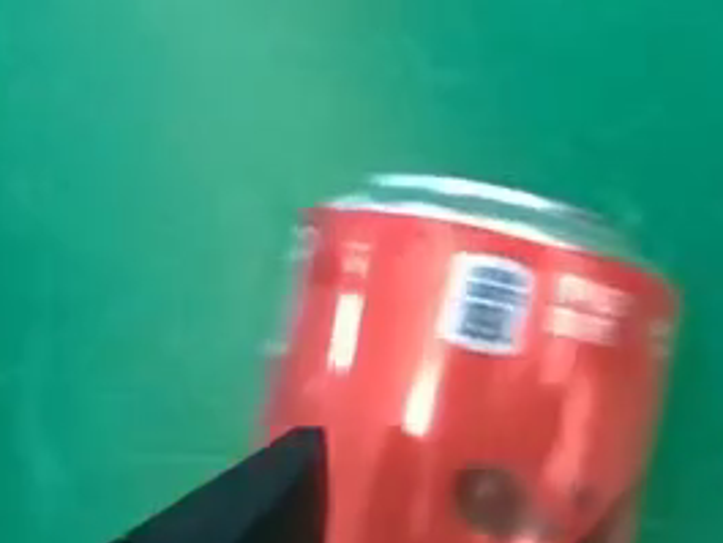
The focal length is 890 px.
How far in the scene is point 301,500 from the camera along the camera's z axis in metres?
0.092

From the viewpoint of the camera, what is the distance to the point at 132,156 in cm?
20.8

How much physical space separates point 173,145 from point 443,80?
63 millimetres

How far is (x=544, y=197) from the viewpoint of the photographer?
0.186 metres

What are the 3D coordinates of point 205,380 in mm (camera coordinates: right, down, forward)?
(-33, 24, 197)

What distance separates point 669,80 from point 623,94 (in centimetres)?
1.0

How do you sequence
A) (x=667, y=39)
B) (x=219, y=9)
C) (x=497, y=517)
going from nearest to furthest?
(x=497, y=517) → (x=667, y=39) → (x=219, y=9)

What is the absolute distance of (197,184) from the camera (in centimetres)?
20.4

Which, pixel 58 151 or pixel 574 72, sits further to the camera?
pixel 58 151

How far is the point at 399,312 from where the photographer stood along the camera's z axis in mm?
122

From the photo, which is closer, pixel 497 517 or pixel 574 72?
pixel 497 517

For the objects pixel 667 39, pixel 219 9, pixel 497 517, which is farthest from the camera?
pixel 219 9

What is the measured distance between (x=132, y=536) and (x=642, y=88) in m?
0.148

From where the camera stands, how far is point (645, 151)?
0.184 meters

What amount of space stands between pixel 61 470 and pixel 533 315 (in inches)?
5.01

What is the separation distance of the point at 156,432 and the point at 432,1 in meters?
0.113

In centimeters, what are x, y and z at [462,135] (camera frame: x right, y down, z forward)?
(2.2, -3.0, 19.3)

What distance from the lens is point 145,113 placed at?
8.22 inches

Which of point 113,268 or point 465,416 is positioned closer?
point 465,416

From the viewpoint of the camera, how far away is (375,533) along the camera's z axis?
117 mm

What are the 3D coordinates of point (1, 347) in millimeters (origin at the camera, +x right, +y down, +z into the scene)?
(-81, 18, 208)

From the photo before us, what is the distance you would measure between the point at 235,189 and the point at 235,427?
0.052 meters

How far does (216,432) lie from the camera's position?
195 mm
